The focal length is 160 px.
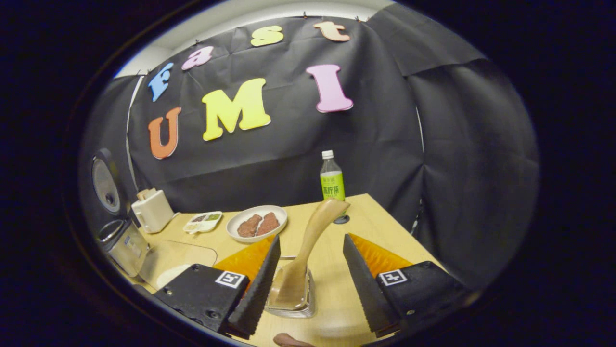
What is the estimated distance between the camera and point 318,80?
22.52 inches

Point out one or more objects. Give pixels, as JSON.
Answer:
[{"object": "clear chopstick holder", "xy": [311, 302]}, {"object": "wooden spoon", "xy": [308, 245]}]

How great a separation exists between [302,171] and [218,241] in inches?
18.30

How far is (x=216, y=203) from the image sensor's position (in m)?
0.674

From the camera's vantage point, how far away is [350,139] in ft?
2.110

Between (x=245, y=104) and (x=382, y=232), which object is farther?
(x=245, y=104)

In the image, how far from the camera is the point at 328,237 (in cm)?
35.4

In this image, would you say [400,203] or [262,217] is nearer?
[262,217]

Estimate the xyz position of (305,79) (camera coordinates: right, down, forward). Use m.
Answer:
(-0.019, -0.514, 0.580)

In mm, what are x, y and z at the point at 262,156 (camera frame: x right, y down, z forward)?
(-212, -100, 651)

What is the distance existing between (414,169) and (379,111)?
37.1 cm

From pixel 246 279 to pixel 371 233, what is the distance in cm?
34.3

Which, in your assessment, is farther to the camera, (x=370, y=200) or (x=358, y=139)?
(x=358, y=139)

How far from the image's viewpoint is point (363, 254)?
10.3 centimetres

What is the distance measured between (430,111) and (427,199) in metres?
0.522

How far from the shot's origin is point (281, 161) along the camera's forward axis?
0.659 meters

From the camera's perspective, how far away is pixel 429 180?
621mm

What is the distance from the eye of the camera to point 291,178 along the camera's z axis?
677 millimetres
